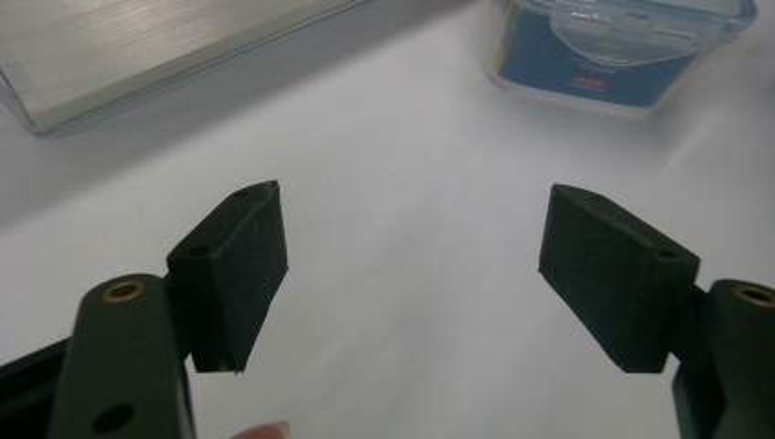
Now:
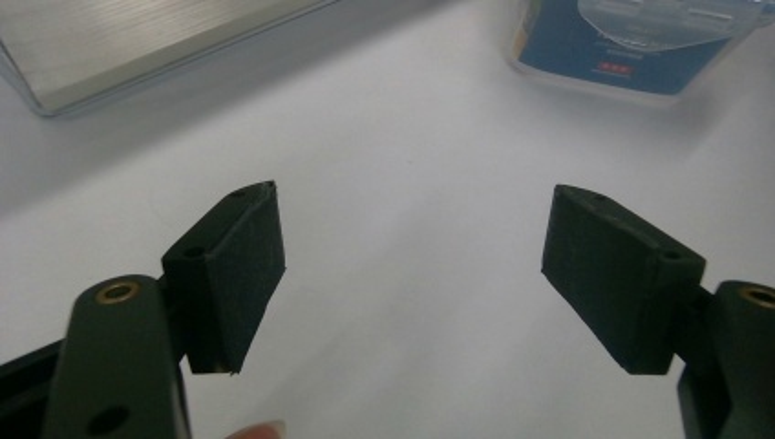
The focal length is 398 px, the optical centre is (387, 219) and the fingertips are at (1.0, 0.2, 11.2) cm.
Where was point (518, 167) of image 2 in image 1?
[501, 175]
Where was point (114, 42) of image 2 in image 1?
[106, 62]
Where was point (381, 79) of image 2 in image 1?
[368, 92]
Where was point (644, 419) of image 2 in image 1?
[638, 419]
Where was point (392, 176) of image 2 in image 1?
[381, 184]
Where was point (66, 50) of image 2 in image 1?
[59, 70]
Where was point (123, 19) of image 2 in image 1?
[115, 39]
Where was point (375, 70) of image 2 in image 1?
[363, 83]
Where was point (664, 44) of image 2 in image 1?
[634, 60]
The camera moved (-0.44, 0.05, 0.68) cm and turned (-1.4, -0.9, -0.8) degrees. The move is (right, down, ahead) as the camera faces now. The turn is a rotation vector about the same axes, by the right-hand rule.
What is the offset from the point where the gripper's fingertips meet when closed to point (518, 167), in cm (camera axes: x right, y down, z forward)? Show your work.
In image 1: (501, 175)
Lens distortion: small
With the camera's turn undone = (501, 175) rotated by (1.4, 0.9, 0.8) degrees = (509, 167)
Shift in x = 509 - 518 = -9 px, too small to triangulate
Estimated depth ≈ 21.0 cm
Right of the camera = (x - centre x) · depth / focal length = (518 - 387) · 21.0 / 398 = 6.9 cm
Down from the camera = (y - centre y) · depth / focal length = (167 - 219) · 21.0 / 398 = -2.7 cm
Offset = (right, down, depth) - fingertips = (6.9, -2.7, 21.0) - (1.0, 0.2, 11.2) = (5.9, -2.9, 9.8) cm
Between the fingers? no
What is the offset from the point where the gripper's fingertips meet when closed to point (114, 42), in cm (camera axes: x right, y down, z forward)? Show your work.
In image 1: (106, 62)
Lens distortion: small
With the camera's turn undone = (106, 62) rotated by (1.4, 0.9, 0.8) degrees = (115, 49)
Shift in y = 49 - 42 = 7 px, too small to triangulate
Estimated depth ≈ 20.8 cm
Right of the camera ≈ -14.5 cm
Down from the camera ≈ -9.4 cm
Offset = (right, down, depth) - fingertips = (-14.5, -9.4, 20.8) - (1.0, 0.2, 11.2) = (-15.5, -9.6, 9.6) cm
Between the fingers? no
